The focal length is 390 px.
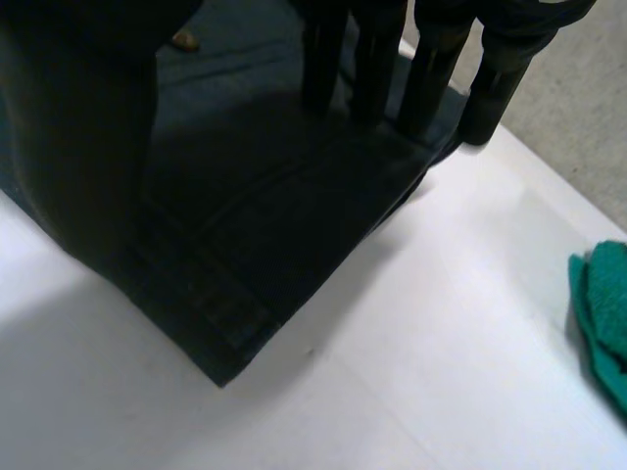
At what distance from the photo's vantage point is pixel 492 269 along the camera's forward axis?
0.845ft

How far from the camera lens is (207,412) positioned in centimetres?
11.9

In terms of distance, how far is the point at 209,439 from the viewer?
11.5cm

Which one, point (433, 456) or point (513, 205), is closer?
point (433, 456)

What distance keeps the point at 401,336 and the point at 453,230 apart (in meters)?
0.12

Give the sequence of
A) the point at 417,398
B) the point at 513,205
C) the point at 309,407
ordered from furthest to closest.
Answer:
the point at 513,205
the point at 417,398
the point at 309,407

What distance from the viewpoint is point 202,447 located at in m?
0.11

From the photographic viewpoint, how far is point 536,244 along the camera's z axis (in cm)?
32.6

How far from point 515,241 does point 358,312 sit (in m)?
0.20

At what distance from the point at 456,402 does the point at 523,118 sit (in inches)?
20.46

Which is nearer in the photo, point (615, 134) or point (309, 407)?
point (309, 407)

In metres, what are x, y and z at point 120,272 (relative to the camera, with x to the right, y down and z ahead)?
(-0.067, 0.014, 0.135)

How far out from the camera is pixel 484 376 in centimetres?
18.8

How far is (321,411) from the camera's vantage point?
135mm

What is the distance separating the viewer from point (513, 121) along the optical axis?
22.25 inches

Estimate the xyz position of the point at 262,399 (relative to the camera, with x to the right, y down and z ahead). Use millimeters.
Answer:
(-16, 56, 128)

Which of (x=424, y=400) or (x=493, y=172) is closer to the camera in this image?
(x=424, y=400)

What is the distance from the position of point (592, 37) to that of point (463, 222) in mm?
400

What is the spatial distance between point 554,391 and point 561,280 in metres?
0.13

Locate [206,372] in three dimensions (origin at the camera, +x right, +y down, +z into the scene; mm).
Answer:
(-34, 46, 127)

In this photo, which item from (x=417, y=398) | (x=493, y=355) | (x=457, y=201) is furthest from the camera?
(x=457, y=201)

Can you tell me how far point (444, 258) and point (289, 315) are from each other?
128 millimetres

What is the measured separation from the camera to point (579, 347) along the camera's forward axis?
0.818 ft
